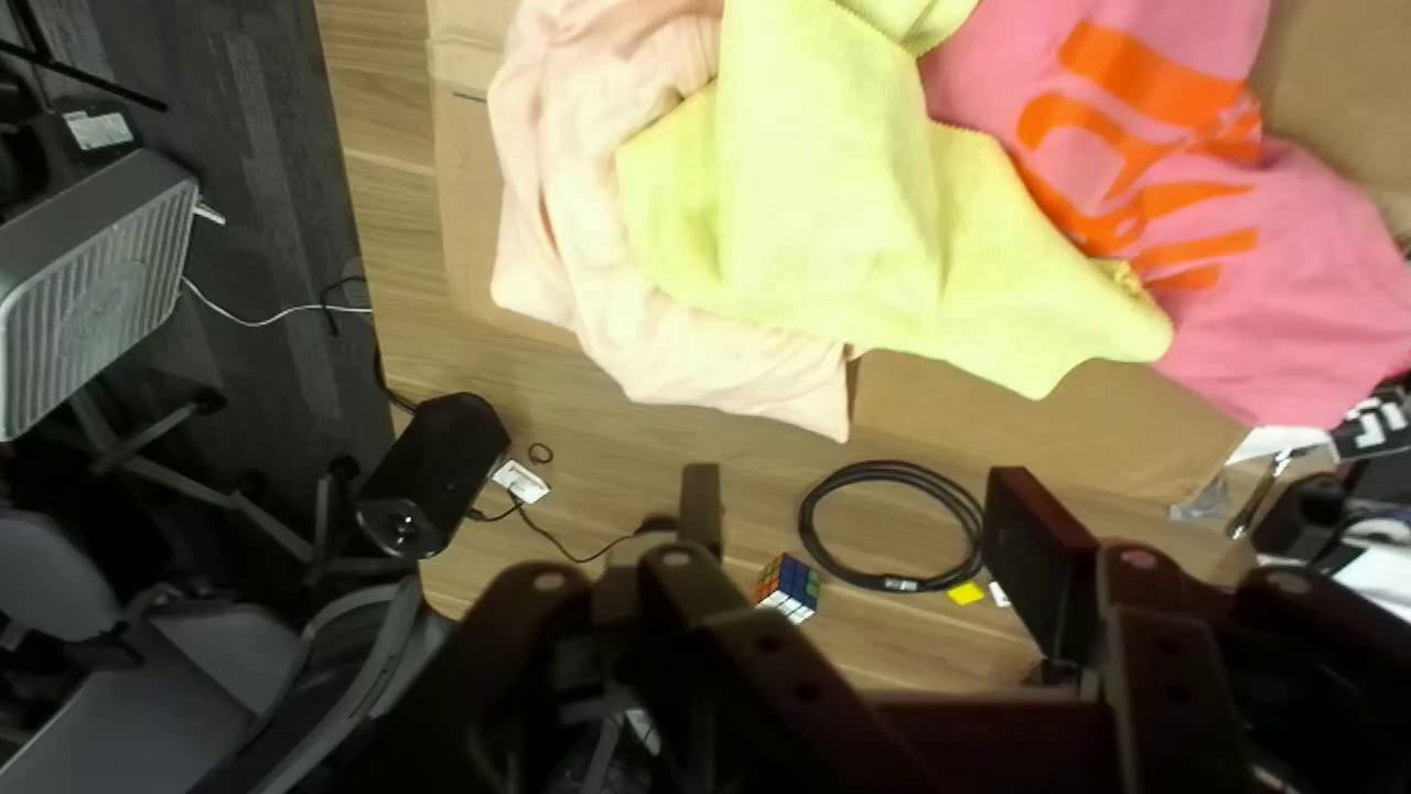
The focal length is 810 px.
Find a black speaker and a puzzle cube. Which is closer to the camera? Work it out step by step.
Black speaker: pixel (437, 473), depth ≈ 88.8 cm
Puzzle cube: pixel (787, 585), depth ≈ 98.7 cm
Depths: 88.8 < 98.7
Closer: black speaker
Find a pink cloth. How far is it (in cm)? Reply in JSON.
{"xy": [1313, 254], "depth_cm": 34.5}
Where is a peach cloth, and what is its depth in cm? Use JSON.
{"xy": [661, 342], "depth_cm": 40.2}
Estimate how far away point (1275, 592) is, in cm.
11.4
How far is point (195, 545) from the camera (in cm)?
293.2
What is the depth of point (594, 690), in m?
0.12
